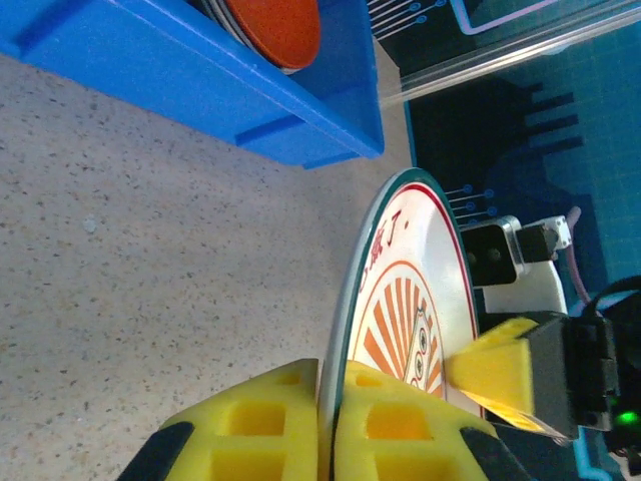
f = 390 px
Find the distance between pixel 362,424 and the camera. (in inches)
Close to 2.5 in.
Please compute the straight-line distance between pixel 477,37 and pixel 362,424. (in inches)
It's about 33.7 in.
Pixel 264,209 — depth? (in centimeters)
35.2 cm, roughly.
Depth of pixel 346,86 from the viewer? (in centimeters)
Pixel 346,86 sits about 37.3 cm away.
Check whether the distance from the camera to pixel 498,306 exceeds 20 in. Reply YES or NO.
NO
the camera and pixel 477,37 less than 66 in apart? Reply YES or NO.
YES
